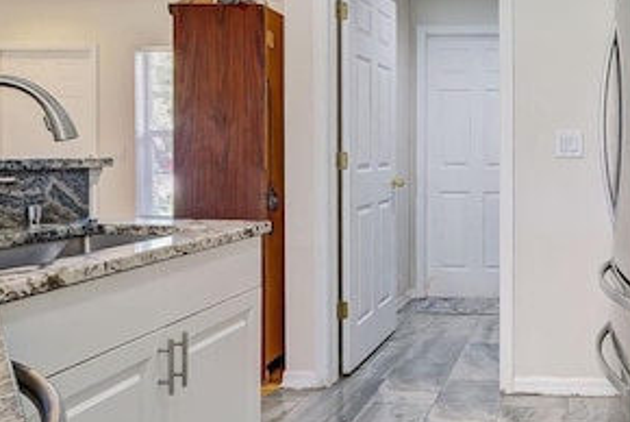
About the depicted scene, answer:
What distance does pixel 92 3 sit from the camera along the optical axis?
24.1 feet

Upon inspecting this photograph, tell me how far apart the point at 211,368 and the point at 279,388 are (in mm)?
1691

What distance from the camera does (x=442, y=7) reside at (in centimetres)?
585

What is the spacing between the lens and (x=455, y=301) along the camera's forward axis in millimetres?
5757

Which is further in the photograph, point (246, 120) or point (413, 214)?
point (413, 214)

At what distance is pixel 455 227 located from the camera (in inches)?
237

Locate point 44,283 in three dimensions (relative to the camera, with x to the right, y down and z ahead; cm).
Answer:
(-42, 12, 136)

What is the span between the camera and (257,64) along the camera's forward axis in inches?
144

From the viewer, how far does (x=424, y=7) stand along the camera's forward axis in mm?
5875

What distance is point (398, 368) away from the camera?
390 centimetres

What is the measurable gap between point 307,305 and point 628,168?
69.2 inches

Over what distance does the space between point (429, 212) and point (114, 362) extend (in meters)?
4.62

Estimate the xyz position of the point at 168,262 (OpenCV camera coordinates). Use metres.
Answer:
(-0.31, 0.11, 1.81)

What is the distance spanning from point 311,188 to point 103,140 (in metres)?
4.13

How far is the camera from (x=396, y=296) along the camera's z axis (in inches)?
188

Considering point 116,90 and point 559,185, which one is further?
point 116,90

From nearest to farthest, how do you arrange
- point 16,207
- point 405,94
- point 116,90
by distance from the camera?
1. point 16,207
2. point 405,94
3. point 116,90

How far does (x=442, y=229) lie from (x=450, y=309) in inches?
32.3

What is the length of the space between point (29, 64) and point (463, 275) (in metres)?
4.33

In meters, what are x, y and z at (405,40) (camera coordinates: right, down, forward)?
(0.66, -1.23, 5.68)

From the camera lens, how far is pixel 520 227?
337 centimetres

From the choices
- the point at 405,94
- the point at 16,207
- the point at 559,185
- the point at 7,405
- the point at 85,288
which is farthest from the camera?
the point at 405,94

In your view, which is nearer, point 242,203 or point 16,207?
point 16,207
